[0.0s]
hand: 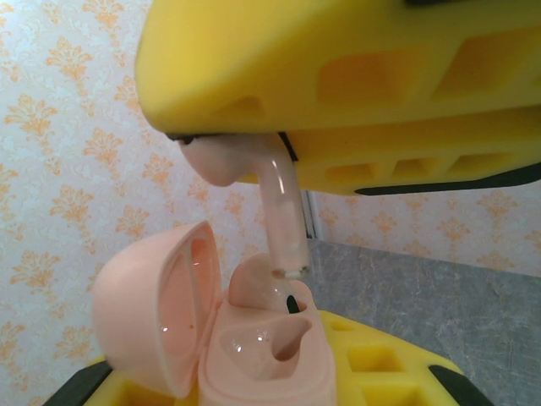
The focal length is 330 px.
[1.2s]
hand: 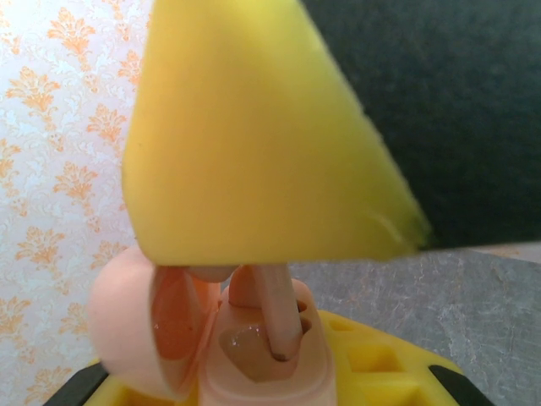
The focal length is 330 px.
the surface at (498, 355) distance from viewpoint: 40cm
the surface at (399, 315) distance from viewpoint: 49cm
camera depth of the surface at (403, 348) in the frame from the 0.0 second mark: 6cm
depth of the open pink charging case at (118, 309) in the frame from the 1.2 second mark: 5cm
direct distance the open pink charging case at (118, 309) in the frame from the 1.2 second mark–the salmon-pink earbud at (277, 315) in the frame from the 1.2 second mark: 3cm
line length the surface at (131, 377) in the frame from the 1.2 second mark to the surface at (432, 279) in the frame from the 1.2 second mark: 58cm
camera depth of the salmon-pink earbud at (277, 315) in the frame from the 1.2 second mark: 6cm
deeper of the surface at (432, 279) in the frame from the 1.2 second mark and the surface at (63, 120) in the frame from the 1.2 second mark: the surface at (432, 279) in the frame from the 1.2 second mark
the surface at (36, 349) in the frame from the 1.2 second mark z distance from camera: 44cm
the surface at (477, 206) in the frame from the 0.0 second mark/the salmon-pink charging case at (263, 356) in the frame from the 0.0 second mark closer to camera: the salmon-pink charging case at (263, 356) in the frame from the 0.0 second mark
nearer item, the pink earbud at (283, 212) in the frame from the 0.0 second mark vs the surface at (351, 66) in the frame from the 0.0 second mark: the surface at (351, 66) in the frame from the 0.0 second mark
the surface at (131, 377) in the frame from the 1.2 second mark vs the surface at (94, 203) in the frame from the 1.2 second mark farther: the surface at (94, 203) in the frame from the 1.2 second mark
